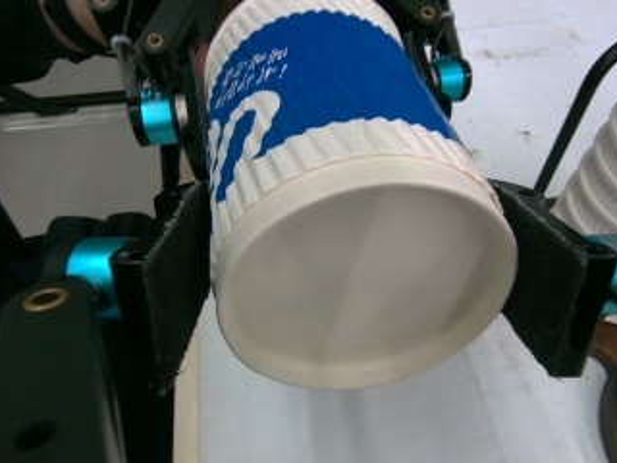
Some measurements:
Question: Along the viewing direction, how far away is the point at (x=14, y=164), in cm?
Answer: About 142.5 cm.

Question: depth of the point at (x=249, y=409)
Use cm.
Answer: Approximately 20.8 cm.

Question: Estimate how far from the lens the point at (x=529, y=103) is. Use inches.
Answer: The camera is 13.9 in from the point at (x=529, y=103).

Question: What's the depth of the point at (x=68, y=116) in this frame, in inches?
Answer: Its depth is about 62.3 in.

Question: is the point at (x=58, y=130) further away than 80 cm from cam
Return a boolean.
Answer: True

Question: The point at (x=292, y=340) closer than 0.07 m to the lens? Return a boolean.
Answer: False

